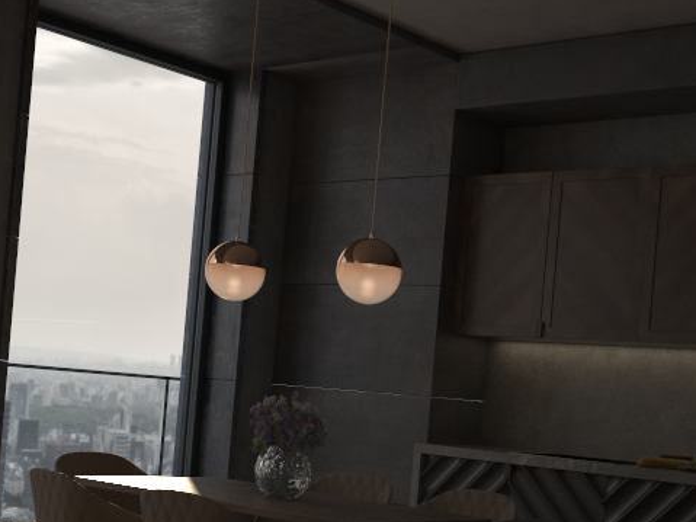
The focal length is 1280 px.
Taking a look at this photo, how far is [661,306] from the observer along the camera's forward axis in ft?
20.3

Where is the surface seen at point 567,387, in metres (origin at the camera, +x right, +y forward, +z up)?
(1.18, 6.87, -0.68)

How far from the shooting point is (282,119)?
773 centimetres

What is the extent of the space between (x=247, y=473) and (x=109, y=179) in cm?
187

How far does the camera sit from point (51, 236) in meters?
6.80

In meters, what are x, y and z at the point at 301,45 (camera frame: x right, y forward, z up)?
(-0.25, 6.99, 1.14)

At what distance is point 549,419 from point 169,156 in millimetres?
2610

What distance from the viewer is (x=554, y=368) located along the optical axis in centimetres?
694

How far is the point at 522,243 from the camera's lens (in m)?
6.78

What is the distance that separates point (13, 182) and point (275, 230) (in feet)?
5.99

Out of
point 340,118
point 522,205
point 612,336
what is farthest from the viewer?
point 340,118

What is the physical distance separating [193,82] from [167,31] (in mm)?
653

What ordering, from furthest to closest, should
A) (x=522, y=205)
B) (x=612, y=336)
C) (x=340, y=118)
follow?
(x=340, y=118)
(x=522, y=205)
(x=612, y=336)

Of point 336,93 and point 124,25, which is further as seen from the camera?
point 336,93

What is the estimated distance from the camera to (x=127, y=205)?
718 cm

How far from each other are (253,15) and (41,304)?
185cm

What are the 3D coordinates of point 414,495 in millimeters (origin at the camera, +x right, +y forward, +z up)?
(354, 6698, -1236)

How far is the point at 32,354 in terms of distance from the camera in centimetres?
669

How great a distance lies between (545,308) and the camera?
261 inches

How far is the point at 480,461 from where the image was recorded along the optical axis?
6.50 meters

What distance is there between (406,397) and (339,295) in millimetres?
778

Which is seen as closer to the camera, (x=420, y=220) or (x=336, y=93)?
(x=420, y=220)
